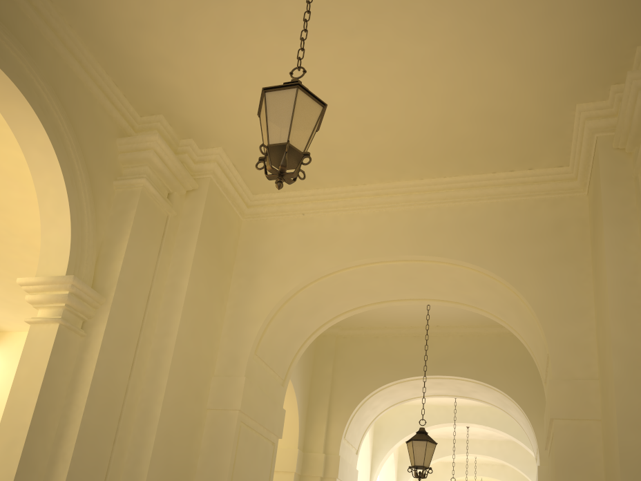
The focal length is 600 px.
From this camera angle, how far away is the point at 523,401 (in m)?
10.5

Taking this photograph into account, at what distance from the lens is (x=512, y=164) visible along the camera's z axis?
293 inches

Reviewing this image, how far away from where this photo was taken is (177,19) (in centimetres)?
627

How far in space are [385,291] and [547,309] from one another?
94.6 inches

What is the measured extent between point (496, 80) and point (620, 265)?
2213 mm

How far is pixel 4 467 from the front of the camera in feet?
17.0

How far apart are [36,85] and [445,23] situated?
386cm

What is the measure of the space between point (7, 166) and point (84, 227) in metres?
3.23

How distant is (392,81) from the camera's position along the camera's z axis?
6.60 m

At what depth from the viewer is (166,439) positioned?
6358 mm

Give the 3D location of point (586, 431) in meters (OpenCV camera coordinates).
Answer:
(2.70, 1.92, 5.90)

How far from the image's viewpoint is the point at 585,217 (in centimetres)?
718

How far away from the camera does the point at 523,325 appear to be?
748cm

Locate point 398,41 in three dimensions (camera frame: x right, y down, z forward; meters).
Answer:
(0.74, -1.86, 6.18)

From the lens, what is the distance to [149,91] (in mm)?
7136

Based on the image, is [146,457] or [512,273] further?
[512,273]

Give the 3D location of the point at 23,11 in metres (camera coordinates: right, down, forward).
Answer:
(-2.76, -2.09, 6.09)

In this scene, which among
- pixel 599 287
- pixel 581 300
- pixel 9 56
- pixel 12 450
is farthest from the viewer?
pixel 581 300

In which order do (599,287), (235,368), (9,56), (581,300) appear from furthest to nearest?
1. (235,368)
2. (581,300)
3. (599,287)
4. (9,56)

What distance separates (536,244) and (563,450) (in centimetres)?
244

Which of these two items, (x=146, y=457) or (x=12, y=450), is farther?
(x=146, y=457)

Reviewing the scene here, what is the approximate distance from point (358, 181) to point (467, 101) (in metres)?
1.85

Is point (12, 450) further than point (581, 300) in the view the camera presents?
No
